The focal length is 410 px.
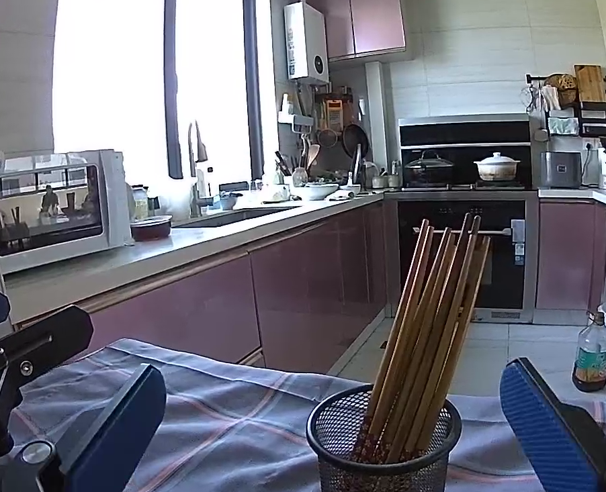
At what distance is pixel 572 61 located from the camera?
2.144 m

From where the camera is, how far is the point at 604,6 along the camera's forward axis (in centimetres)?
179.4

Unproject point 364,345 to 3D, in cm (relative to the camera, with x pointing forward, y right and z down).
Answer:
(216.3, 32.8, 53.5)

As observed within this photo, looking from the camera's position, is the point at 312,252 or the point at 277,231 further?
the point at 312,252

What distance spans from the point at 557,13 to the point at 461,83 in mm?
921

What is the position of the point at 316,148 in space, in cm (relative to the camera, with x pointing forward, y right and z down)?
(244.2, 7.5, -59.0)

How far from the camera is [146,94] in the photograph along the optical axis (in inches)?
65.54

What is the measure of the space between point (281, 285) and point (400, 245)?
123.6 cm

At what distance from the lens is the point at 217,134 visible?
86.36 inches

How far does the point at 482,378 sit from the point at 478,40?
2.206 meters

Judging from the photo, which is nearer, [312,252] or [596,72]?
[312,252]

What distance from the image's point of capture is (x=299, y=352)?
1.506 metres

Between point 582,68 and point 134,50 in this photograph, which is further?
point 582,68

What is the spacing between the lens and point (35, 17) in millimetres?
994

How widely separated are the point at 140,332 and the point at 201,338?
214 millimetres

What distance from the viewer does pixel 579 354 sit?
140.9 cm

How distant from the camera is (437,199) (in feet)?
7.378

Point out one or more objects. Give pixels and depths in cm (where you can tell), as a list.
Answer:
- bottle (594,352): 133.7 cm
- black mesh cup (384,480)
- microwave (57,208): 81.6 cm
